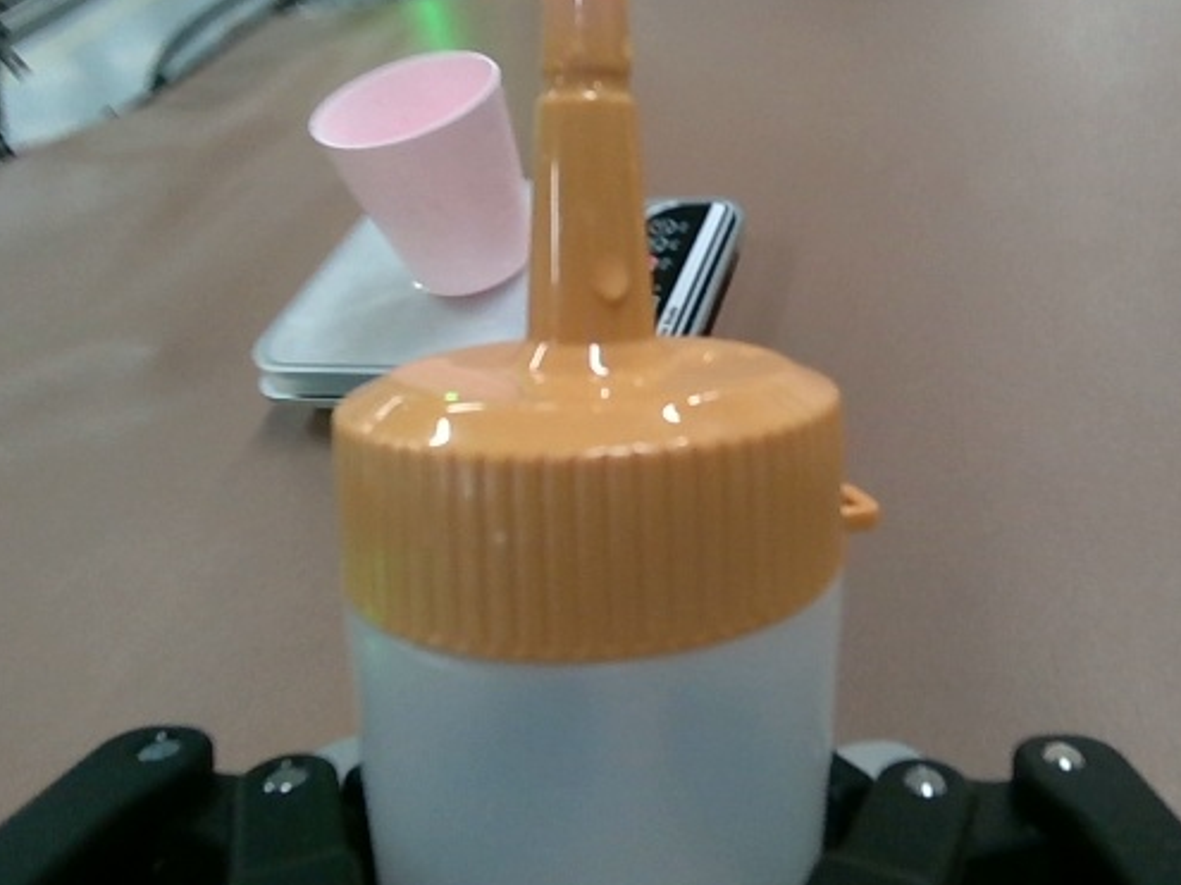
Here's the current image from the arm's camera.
From the image, the width of the pink cup @ (418, 139) is estimated at 6.7 centimeters.
The maximum extent of the pink cup @ (418, 139) is roughly 10.2 centimeters.
The depth at the pink cup @ (418, 139) is 34.1 centimeters.
